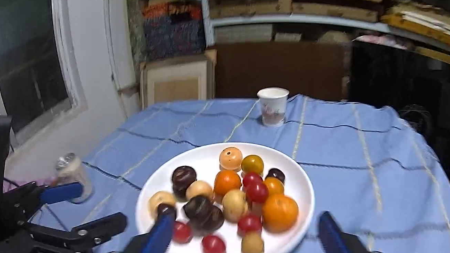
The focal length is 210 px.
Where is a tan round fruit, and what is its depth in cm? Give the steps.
Location: (234, 202)
Opposite edges: (230, 190), (238, 219)
Apparent span = √((238 - 230)² + (219 - 190)²) = 30 px
Actual span ≈ 4.0 cm
Depth = focal length × actual span / apparent span = 210 × 4.0 / 30 = 28.0 cm
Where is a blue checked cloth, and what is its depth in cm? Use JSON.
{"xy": [373, 172], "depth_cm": 33.5}
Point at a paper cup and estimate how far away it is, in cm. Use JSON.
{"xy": [272, 98], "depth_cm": 47.0}
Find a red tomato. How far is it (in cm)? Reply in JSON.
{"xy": [213, 245], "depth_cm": 22.7}
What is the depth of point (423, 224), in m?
0.23
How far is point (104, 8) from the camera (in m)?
0.95
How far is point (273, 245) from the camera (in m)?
0.24
